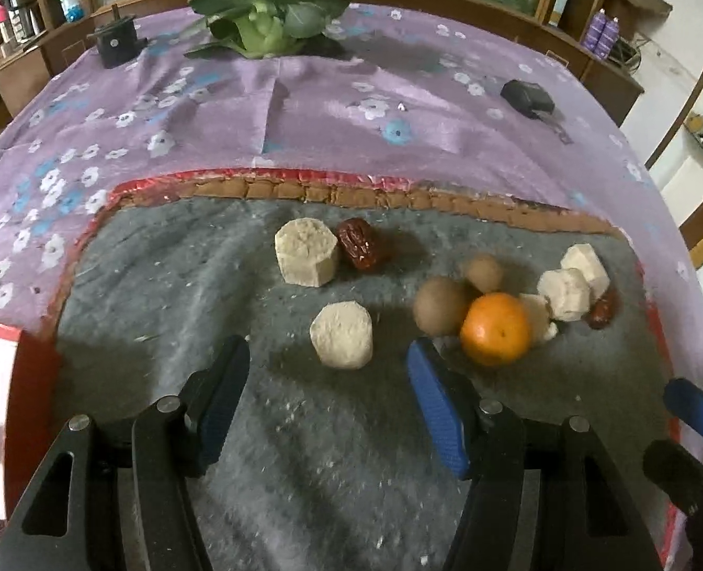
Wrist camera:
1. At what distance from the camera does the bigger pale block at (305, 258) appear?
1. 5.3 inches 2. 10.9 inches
1
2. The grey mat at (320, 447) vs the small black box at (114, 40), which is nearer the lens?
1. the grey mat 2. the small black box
1
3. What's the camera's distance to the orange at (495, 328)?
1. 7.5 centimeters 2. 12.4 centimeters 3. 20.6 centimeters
2
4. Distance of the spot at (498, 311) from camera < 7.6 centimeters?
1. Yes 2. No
2
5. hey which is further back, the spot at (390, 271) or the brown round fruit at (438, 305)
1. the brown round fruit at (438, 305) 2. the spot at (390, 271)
2
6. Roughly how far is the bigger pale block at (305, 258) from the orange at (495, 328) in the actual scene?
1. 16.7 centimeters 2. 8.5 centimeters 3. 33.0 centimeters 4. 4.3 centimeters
2
